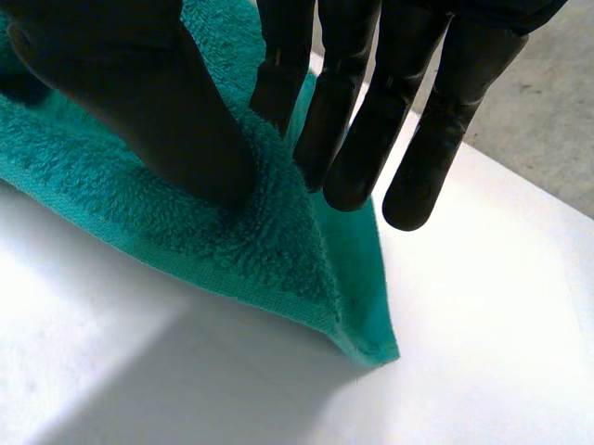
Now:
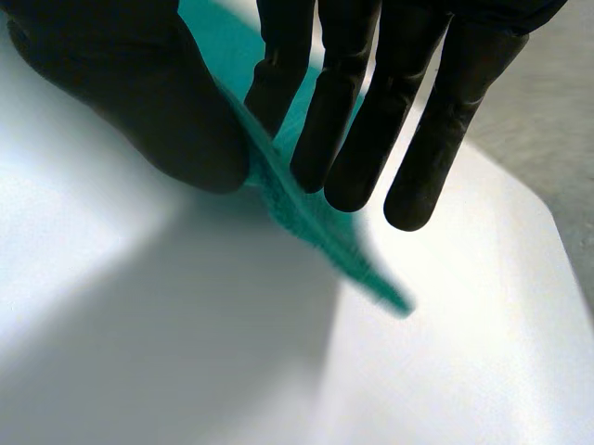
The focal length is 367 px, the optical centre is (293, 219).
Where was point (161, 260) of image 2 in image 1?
[198, 343]
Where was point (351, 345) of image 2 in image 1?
[414, 432]
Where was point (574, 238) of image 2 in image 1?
out of view
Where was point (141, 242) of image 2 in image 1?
[177, 325]
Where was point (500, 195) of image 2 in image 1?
[562, 234]
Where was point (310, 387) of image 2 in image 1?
out of view
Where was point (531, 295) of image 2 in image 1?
out of view
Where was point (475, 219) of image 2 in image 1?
[538, 265]
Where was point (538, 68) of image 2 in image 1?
[588, 95]
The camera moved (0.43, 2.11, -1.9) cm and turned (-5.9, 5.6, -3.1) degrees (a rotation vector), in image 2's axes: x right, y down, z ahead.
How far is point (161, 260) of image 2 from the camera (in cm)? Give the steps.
Match in image 1: (198, 343)
Lens distortion: small
With the camera's turn undone = (198, 343) rotated by (5.9, -5.6, 3.1) degrees = (156, 299)
Disparity in y = 299 - 260 = 39 px
Pixels from centre = 299 - 219 = 80 px
Depth = (focal length * move down - pixels from centre * move ahead) / disparity = (367 * 2.11 - 80 * (-1.9)) / 39 = (774.37 - (-152)) / 39 = 926.37 / 39 = 23.8 cm
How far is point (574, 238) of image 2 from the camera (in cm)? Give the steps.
Match in image 1: out of view, so can't triangulate
Depth by eye ≈ 63.0 cm
